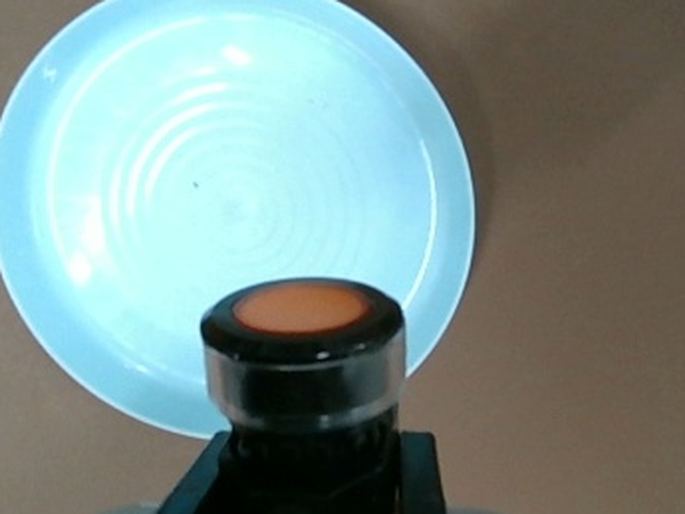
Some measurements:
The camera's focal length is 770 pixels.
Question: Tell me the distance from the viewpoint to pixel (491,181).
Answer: 303 mm

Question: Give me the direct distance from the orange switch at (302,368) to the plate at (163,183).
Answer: 199 mm

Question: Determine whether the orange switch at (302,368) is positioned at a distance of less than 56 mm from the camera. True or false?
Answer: False

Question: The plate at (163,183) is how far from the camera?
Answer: 303 mm

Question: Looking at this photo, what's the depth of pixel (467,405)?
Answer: 337 mm

